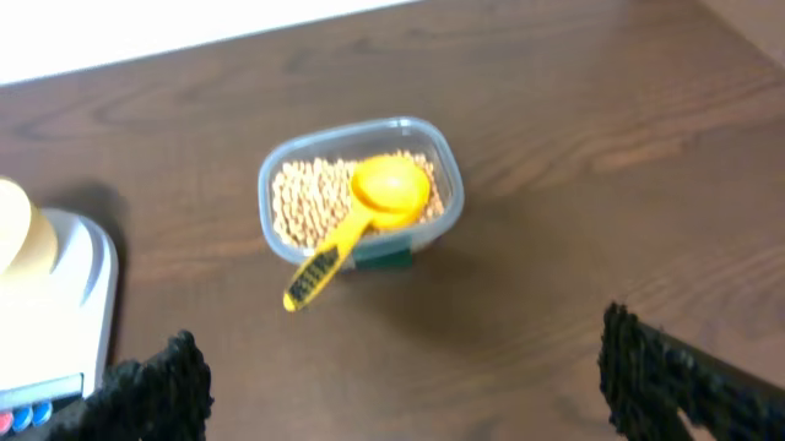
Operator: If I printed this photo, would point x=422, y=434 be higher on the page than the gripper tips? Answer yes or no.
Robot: No
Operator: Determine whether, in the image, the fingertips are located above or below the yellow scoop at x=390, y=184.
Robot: Below
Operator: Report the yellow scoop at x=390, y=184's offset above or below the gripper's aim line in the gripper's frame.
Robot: 3.8cm down
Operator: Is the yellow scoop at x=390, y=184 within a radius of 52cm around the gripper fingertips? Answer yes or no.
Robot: Yes
